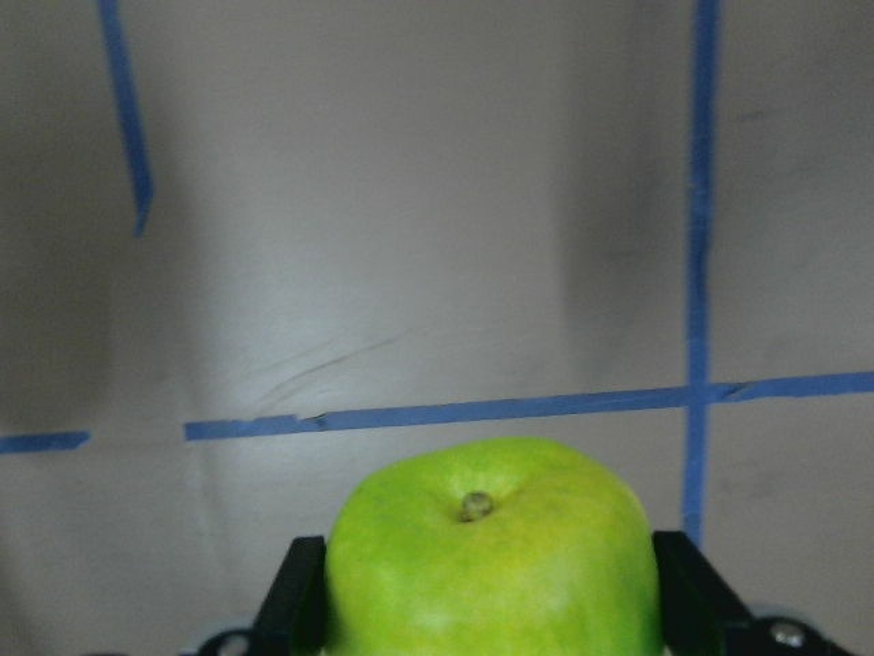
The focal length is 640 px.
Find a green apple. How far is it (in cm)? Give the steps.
Location: (501, 545)
Opposite edges: (328, 546), (652, 546)
Size in the image = 652 − 328 = 324 px
True size ≈ 7.4 cm
Distance = focal length × true size / size in the image = 640 × 7.4 / 324 = 14.6 cm
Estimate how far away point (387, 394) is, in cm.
31.5
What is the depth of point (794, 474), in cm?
30.9
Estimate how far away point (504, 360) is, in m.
0.305
